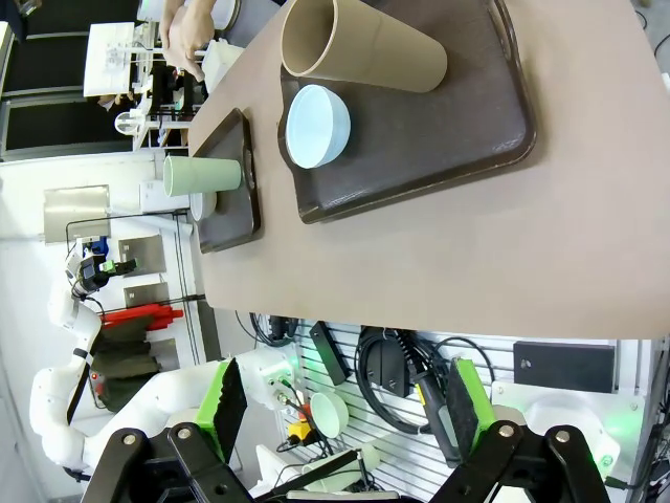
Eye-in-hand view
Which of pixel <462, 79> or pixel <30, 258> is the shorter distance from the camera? pixel <462, 79>
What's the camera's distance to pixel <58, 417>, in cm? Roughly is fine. 72
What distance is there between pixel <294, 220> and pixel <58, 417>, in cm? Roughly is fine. 80
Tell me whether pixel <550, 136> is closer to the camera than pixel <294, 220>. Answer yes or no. Yes.
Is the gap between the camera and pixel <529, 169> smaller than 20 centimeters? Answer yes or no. No.
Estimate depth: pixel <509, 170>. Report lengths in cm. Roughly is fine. 33
